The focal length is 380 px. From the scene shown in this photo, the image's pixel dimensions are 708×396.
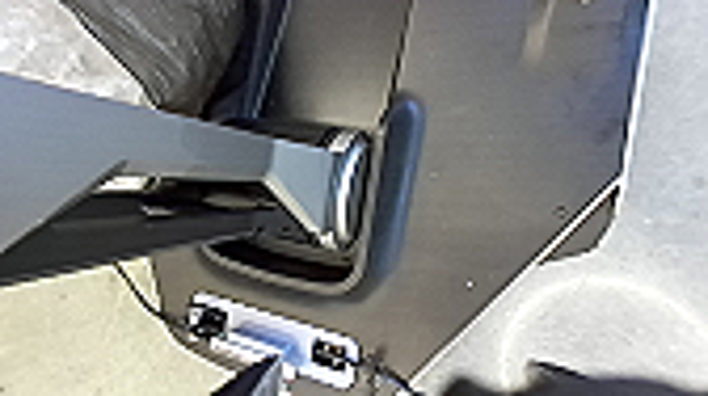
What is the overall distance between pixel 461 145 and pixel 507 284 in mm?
142

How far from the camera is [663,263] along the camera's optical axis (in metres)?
0.57

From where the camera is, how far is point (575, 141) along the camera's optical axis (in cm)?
35.0

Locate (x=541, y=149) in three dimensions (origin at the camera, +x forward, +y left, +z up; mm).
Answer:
(358, -177, 46)

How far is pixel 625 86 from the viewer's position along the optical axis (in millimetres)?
339

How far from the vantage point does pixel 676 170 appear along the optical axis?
1.851 ft

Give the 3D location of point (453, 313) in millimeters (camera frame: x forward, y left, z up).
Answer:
(374, -98, -114)

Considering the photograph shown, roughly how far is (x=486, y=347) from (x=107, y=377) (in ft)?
3.45

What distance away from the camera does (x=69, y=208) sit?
16.7cm

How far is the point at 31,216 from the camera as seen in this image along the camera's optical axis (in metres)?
0.14

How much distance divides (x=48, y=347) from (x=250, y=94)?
3.824 ft

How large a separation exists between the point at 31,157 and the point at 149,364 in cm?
105.9

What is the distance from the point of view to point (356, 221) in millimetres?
369

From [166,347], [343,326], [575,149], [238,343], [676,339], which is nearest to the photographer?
[575,149]

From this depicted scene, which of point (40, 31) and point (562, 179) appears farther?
point (562, 179)

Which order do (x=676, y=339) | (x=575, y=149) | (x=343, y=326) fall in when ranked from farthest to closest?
(x=676, y=339) > (x=343, y=326) > (x=575, y=149)

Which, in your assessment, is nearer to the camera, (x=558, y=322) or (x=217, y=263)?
(x=217, y=263)

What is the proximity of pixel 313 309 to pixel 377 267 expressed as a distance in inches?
3.68

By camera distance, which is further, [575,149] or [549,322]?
[549,322]

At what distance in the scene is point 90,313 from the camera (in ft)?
3.42

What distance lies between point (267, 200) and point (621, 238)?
1.871 feet

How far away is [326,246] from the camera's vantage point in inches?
14.78

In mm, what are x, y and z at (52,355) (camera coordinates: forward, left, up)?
(1152, 913, -483)
